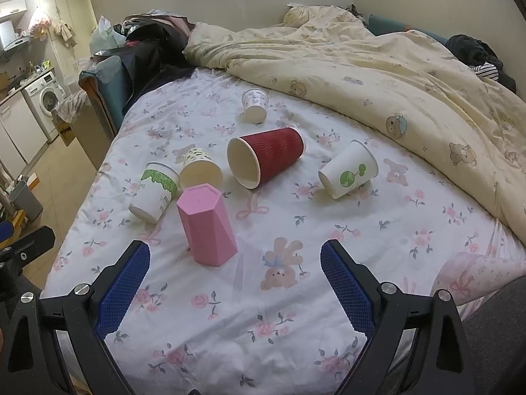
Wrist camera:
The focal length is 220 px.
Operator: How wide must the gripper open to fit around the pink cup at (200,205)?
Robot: approx. 5.4 centimetres
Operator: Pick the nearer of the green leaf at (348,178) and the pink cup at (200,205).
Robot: the pink cup
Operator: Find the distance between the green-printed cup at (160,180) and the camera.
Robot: approx. 33.6 centimetres
